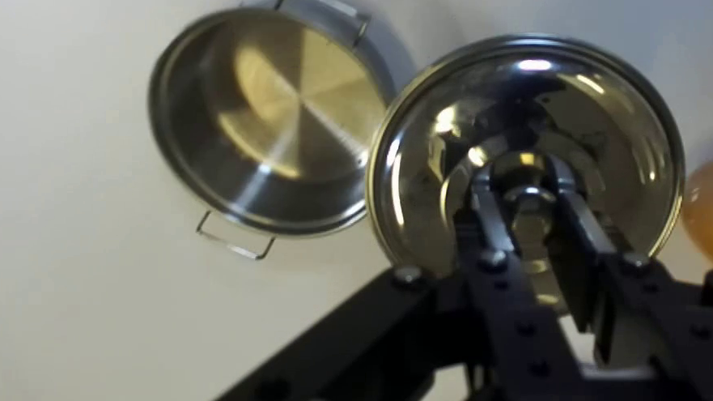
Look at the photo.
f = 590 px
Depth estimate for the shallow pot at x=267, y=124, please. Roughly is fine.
about 28cm
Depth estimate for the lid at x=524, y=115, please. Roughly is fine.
about 18cm
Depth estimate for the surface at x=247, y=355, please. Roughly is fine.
about 37cm
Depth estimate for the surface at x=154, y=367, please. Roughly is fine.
about 40cm
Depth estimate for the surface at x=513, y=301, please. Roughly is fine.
about 11cm
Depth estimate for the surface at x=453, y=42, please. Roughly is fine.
about 23cm
